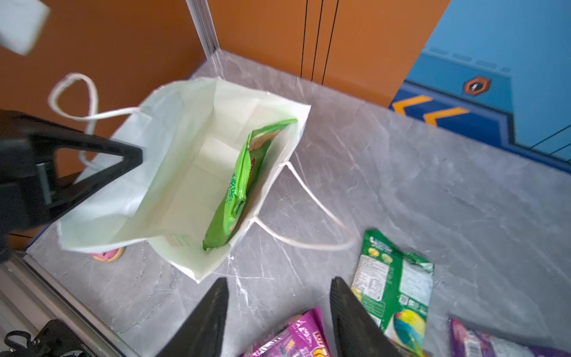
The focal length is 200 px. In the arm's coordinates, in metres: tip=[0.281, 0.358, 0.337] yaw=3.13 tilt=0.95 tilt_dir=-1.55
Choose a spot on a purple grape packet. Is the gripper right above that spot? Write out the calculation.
Purple grape packet: pixel (470, 342)
Going straight down, the gripper lands at: (285, 285)
Error right in the image ~ 0.292 m
Error up in the image ~ -0.078 m
Image right, in the arm's axes = (cos(yaw), sin(yaw)) = (cos(3.13), sin(3.13)) = (-1.000, 0.012)
Image up, in the arm's axes = (-sin(yaw), cos(yaw)) = (-0.012, -1.000)
Move = error right * image right + error up * image up = 0.292 * (-1.000, 0.012) + (-0.078) * (-0.012, -1.000) = (-0.291, 0.082) m
Goal = tip + move = (0.281, 0.358) + (-0.291, 0.082) = (-0.010, 0.440) m
Length of the move = sqrt((-0.291)**2 + 0.082**2) = 0.302 m
Lined up (within 0.02 m)? 0.302 >= 0.02, so no
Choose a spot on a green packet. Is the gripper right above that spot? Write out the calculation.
Green packet: pixel (391, 286)
Going straight down, the gripper lands at: (285, 285)
Error right in the image ~ 0.184 m
Error up in the image ~ -0.004 m
Image right, in the arm's axes = (cos(yaw), sin(yaw)) = (cos(3.13), sin(3.13)) = (-1.000, 0.012)
Image up, in the arm's axes = (-sin(yaw), cos(yaw)) = (-0.012, -1.000)
Move = error right * image right + error up * image up = 0.184 * (-1.000, 0.012) + (-0.004) * (-0.012, -1.000) = (-0.184, 0.006) m
Goal = tip + move = (0.281, 0.358) + (-0.184, 0.006) = (0.097, 0.364) m
Length of the move = sqrt((-0.184)**2 + 0.006**2) = 0.184 m
Lined up (within 0.02 m)? 0.184 >= 0.02, so no
